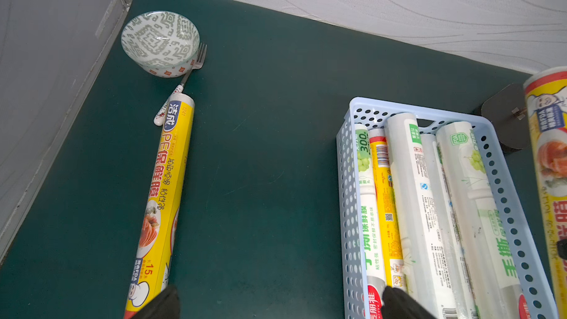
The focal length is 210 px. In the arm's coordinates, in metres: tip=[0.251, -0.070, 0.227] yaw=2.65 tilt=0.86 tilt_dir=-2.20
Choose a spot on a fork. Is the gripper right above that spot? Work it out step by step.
Fork: at (159, 118)
Going straight down, the gripper lands at: (261, 280)
Offset right in the picture ≈ -0.174 m
Offset up in the picture ≈ 0.227 m
Picture right, in the arm's axes = (cos(yaw), sin(yaw)) = (cos(2.65), sin(2.65)) = (-0.882, 0.472)
Picture up, in the arm's axes = (-sin(yaw), cos(yaw)) = (-0.472, -0.882)
Move = offset right × picture right + offset up × picture up = -0.174 × (-0.882, 0.472) + 0.227 × (-0.472, -0.882) = (0.046, -0.282) m
Goal = tip + move = (0.251, -0.070) + (0.046, -0.282) = (0.297, -0.352) m
Distance to move = √(0.046² + (-0.282)²) = 0.286 m
Lined up (within 0.02 m)? 0.286 ≥ 0.02, so no
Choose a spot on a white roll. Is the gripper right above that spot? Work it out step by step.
White roll: at (500, 300)
Going straight down, the gripper lands at: (261, 280)
Offset right in the picture ≈ 0.286 m
Offset up in the picture ≈ -0.022 m
Picture right, in the arm's axes = (cos(yaw), sin(yaw)) = (cos(2.65), sin(2.65)) = (-0.882, 0.472)
Picture up, in the arm's axes = (-sin(yaw), cos(yaw)) = (-0.472, -0.882)
Move = offset right × picture right + offset up × picture up = 0.286 × (-0.882, 0.472) + (-0.022) × (-0.472, -0.882) = (-0.242, 0.154) m
Goal = tip + move = (0.251, -0.070) + (-0.242, 0.154) = (0.009, 0.084) m
Distance to move = √((-0.242)² + 0.154²) = 0.287 m
Lined up (within 0.02 m)? 0.287 ≥ 0.02, so no
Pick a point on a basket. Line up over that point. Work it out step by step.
Basket: at (371, 112)
Going straight down, the gripper lands at: (261, 280)
Offset right in the picture ≈ 0.166 m
Offset up in the picture ≈ 0.234 m
Picture right, in the arm's axes = (cos(yaw), sin(yaw)) = (cos(2.65), sin(2.65)) = (-0.882, 0.472)
Picture up, in the arm's axes = (-sin(yaw), cos(yaw)) = (-0.472, -0.882)
Move = offset right × picture right + offset up × picture up = 0.166 × (-0.882, 0.472) + 0.234 × (-0.472, -0.882) = (-0.257, -0.128) m
Goal = tip + move = (0.251, -0.070) + (-0.257, -0.128) = (-0.006, -0.198) m
Distance to move = √((-0.257)² + (-0.128)²) = 0.287 m
Lined up already (within 0.02 m)? 0.287 ≥ 0.02, so no
